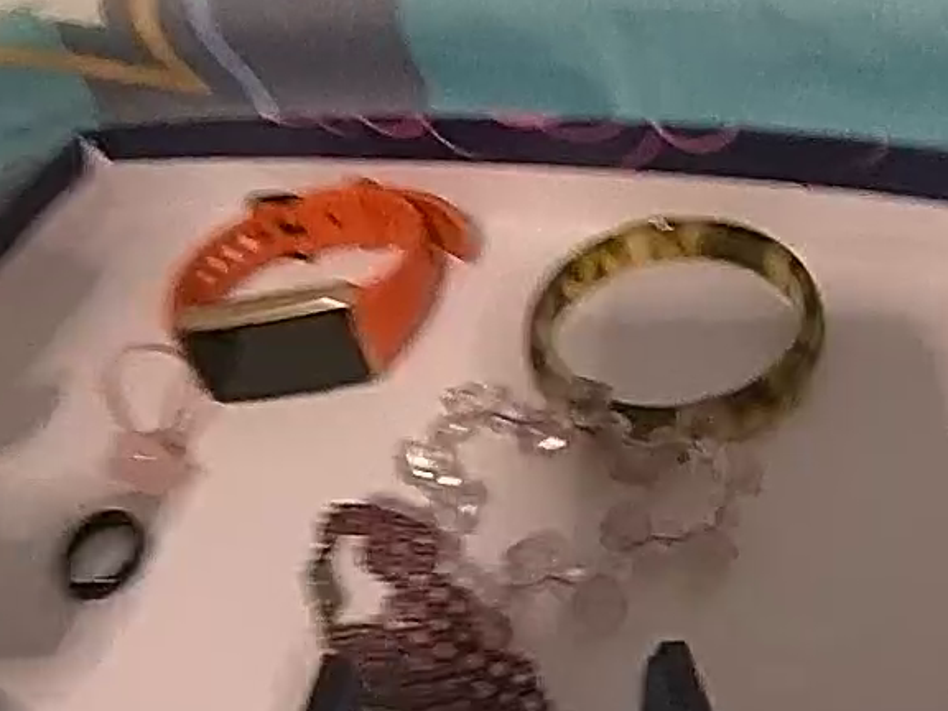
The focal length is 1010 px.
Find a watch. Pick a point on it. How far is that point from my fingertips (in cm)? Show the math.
Where the fingertips would meet: at (504, 708), depth ≈ 12.9 cm
Watch: at (257, 346), depth ≈ 21.1 cm
Forward = object depth - fingertip depth = 21.1 - 12.9 = 8.2 cm
Right of the fingertips ≈ -5.2 cm
Down from the fingertips ≈ -5.5 cm
Total distance = √(forward² + right² + down²) = √(8.2² + (-5.2)² + (-5.5)²) = 11.2 cm
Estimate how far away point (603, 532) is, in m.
0.176
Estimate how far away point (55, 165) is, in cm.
28.3
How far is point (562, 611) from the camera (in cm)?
16.9
